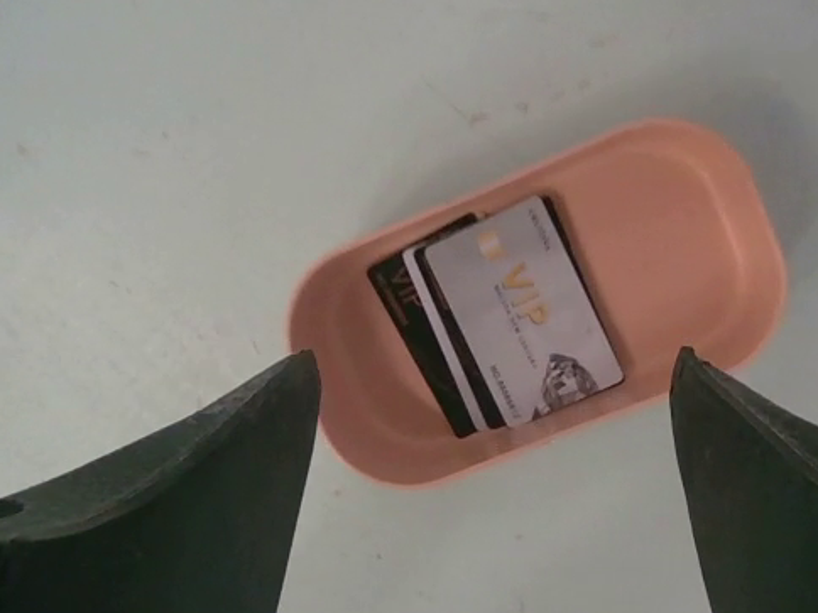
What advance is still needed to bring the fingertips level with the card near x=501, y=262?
121 mm
